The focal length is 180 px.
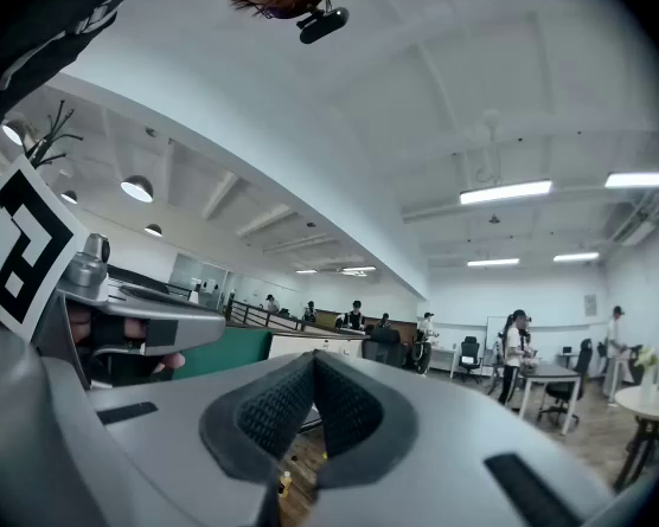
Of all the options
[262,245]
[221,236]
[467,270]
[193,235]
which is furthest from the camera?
[262,245]

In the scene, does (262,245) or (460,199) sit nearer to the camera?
(460,199)

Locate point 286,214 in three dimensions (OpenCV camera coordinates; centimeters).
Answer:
(-109.6, -125.3, 439.5)

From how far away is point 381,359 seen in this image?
183.7 centimetres

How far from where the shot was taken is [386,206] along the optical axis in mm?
2995

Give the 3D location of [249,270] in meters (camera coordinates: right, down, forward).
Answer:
(-3.145, 0.278, 6.599)

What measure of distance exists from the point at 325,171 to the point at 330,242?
3.884 m

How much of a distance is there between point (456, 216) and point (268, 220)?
15.058ft

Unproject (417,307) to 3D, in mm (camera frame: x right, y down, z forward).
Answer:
(2730, 1335, 5179)

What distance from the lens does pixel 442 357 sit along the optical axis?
14.072 ft

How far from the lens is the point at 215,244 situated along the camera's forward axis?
18.683 feet

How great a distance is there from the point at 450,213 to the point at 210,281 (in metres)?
7.243

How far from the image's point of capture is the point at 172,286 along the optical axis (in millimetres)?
4585

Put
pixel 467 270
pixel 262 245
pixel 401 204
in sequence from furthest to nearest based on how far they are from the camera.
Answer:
pixel 262 245
pixel 467 270
pixel 401 204

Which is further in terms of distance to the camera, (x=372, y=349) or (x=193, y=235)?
(x=193, y=235)

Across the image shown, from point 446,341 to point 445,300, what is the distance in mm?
1179

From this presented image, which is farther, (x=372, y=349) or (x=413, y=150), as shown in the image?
(x=413, y=150)

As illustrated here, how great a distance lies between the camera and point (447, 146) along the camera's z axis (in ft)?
6.666

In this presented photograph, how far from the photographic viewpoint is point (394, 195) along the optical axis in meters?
3.239

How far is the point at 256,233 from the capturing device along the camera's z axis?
6.114m

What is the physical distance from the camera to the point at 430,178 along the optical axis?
8.666ft

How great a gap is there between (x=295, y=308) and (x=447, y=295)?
510.9 cm

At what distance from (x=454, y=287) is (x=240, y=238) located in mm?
7485
